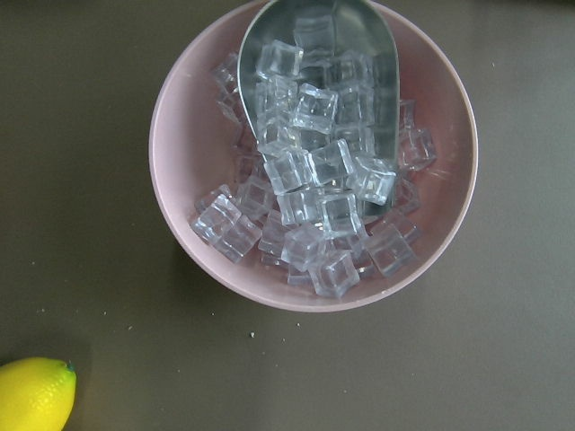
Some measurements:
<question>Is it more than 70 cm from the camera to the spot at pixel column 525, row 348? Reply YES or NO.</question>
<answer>NO</answer>
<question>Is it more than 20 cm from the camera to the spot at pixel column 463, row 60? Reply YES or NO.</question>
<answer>YES</answer>
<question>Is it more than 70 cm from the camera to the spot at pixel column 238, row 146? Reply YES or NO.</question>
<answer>NO</answer>
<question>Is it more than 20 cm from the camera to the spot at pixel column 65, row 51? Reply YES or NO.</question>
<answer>YES</answer>
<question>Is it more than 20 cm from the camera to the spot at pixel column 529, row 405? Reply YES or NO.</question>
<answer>YES</answer>
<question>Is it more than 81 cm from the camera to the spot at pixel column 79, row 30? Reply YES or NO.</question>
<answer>NO</answer>
